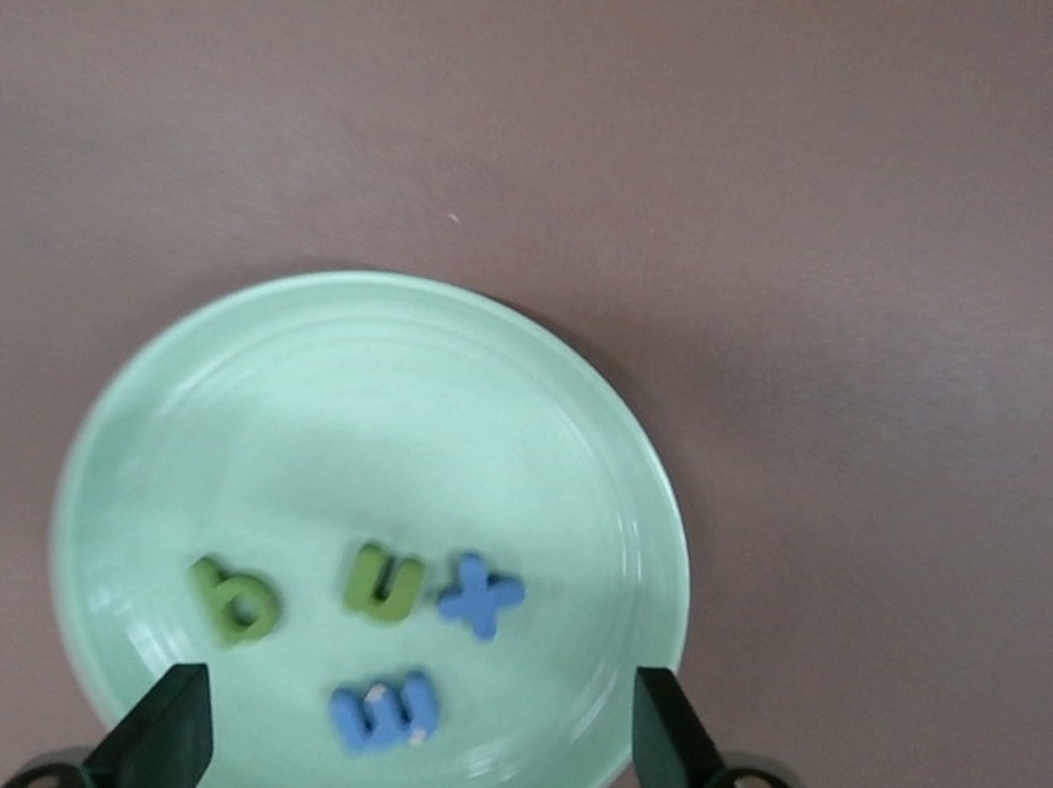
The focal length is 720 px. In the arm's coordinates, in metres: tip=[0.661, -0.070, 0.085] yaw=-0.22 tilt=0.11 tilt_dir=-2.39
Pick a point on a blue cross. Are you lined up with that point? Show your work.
Blue cross: at (480, 598)
Spot straight below the gripper: (451, 574)
Gap right in the picture: about 0.010 m
Gap up in the picture: about -0.007 m
Picture right, in the arm's axes = (cos(yaw), sin(yaw)) = (cos(-0.22), sin(-0.22)) = (0.976, -0.218)
Picture up, in the arm's axes = (-sin(yaw), cos(yaw)) = (0.218, 0.976)
Move = gap right * picture right + gap up * picture up = 0.010 * (0.976, -0.218) + (-0.007) * (0.218, 0.976) = (0.008, -0.009) m
Goal = tip + move = (0.661, -0.070) + (0.008, -0.009) = (0.669, -0.079) m
Length of the move = sqrt(0.008^2 + (-0.009)^2) = 0.012 m
Lined up (within 0.02 m)? 0.012 < 0.02, so yes
